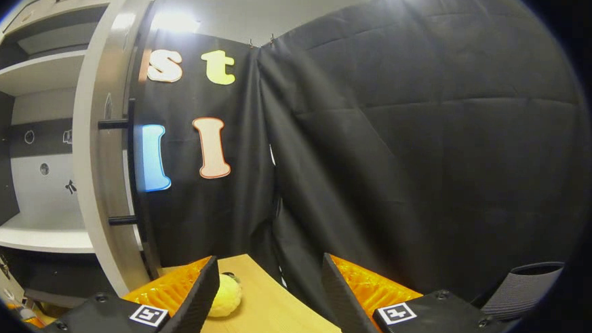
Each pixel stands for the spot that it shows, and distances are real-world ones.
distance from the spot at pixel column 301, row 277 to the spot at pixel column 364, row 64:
42.5 inches
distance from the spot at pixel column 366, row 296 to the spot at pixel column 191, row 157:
34.4 inches
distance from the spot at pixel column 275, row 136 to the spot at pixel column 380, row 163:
21.2 inches
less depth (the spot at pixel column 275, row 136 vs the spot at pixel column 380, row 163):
The spot at pixel column 380, row 163
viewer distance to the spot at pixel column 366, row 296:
3.4 inches
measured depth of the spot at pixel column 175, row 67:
30.9 inches
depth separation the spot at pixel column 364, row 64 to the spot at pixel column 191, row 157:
4.4 inches
